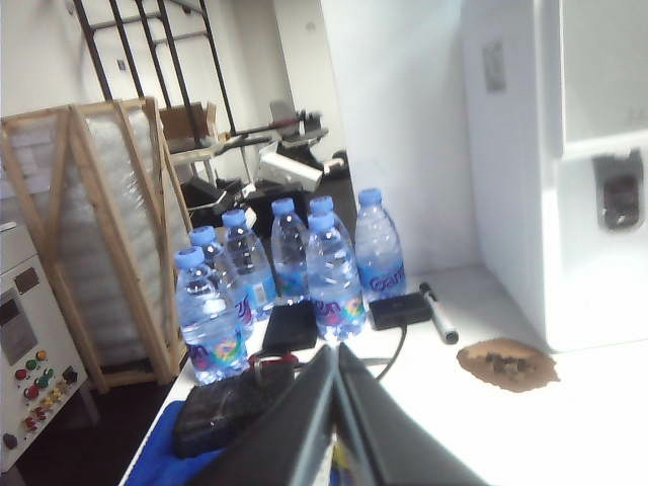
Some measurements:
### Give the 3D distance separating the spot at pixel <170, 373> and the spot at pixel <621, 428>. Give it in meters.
About 1.916 m, straight-line.

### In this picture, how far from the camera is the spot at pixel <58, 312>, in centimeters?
I'd say 172.1 cm.

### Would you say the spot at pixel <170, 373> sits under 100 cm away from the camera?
No.

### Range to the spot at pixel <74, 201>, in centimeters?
It's 174.1 cm away.

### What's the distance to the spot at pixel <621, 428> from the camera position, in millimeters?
That's 381 mm.

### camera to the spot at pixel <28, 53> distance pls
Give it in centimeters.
Estimated at 227.9 cm.

